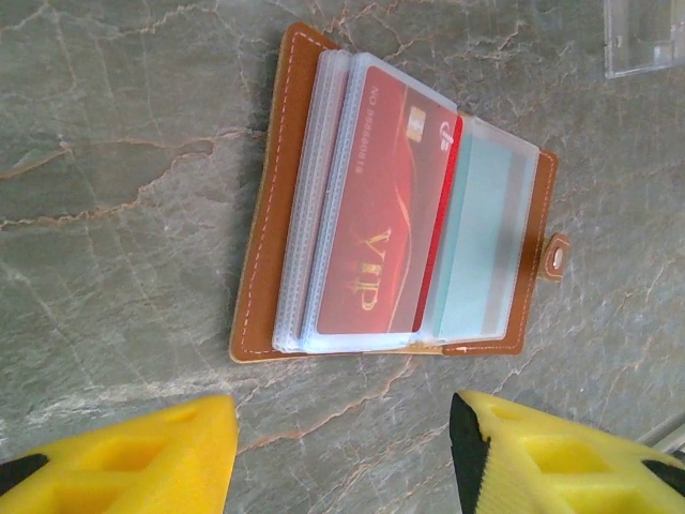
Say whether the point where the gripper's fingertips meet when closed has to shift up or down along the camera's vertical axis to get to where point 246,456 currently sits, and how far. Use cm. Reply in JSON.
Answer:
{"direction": "down", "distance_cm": 3.5}

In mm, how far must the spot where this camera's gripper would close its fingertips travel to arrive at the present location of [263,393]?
61

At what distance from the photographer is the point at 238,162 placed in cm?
12.9

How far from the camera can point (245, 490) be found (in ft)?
0.487

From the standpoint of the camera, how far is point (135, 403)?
122mm

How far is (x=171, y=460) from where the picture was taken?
6.4cm

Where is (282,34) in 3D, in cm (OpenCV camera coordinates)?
(-1.7, -6.9, 13.0)

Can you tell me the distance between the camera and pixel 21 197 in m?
0.099

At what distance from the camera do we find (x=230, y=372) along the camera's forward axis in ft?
0.452

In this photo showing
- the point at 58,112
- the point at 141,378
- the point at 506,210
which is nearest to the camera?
the point at 58,112

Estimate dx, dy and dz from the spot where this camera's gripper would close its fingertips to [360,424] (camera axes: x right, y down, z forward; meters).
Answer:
(0.008, 0.035, 0.082)

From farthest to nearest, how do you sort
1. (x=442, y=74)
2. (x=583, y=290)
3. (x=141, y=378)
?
(x=583, y=290)
(x=442, y=74)
(x=141, y=378)

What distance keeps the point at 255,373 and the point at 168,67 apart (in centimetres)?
9.7

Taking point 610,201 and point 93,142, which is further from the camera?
point 610,201

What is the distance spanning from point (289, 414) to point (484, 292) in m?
0.101

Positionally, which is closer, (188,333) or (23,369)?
(23,369)

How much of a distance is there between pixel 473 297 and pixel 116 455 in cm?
15.2

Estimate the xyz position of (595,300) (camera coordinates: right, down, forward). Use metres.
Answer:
(0.178, 0.029, 0.288)

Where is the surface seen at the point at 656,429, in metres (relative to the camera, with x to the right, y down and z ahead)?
(0.317, 0.171, 0.415)

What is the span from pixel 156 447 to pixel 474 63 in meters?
0.185

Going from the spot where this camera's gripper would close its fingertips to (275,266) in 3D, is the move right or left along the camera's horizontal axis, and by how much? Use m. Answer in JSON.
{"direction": "left", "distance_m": 0.020}

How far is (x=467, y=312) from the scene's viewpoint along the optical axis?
186 mm

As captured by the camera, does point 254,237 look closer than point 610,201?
Yes

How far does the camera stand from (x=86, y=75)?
103mm

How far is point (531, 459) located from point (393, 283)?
0.093 meters

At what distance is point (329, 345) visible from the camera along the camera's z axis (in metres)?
0.138

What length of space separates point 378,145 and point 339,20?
0.149 ft
